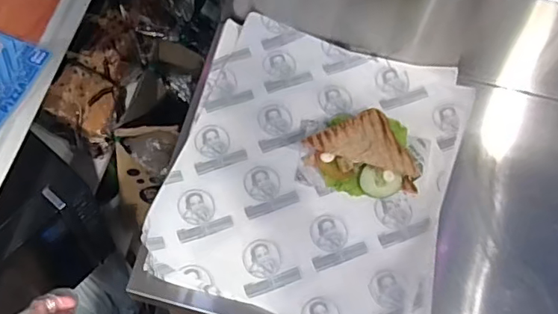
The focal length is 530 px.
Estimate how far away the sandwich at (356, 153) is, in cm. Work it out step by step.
Edges: (307, 157), (416, 157)
Actual size ≈ 12.4 cm
Apparent size = 416 - 307 = 109 px
Depth = focal length × actual size / apparent size = 530 × 12.4 / 109 = 60.3 cm
